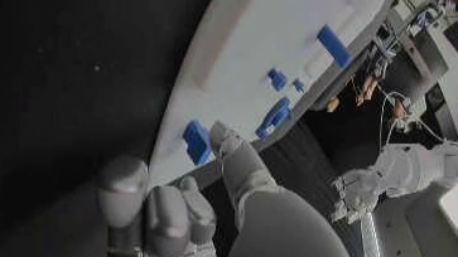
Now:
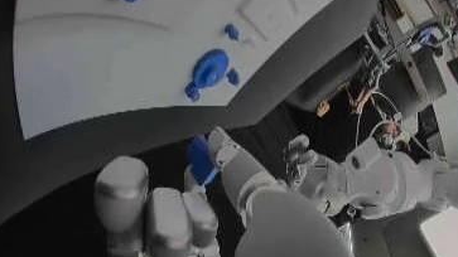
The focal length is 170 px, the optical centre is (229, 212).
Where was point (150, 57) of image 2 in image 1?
[238, 125]
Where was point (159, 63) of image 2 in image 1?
[241, 127]
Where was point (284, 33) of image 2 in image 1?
[318, 74]
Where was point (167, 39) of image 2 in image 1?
[251, 110]
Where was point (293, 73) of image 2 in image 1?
[315, 93]
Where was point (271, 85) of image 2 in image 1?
[299, 107]
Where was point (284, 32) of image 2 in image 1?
[319, 73]
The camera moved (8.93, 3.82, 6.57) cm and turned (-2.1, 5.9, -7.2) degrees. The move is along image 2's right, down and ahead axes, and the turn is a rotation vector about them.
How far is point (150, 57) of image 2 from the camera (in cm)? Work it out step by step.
Match in image 1: (238, 125)
Lens distortion: too large to triangulate
Depth ≈ 14.8 cm
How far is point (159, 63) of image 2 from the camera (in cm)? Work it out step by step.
Match in image 1: (241, 127)
Lens distortion: too large to triangulate
Depth ≈ 16.5 cm
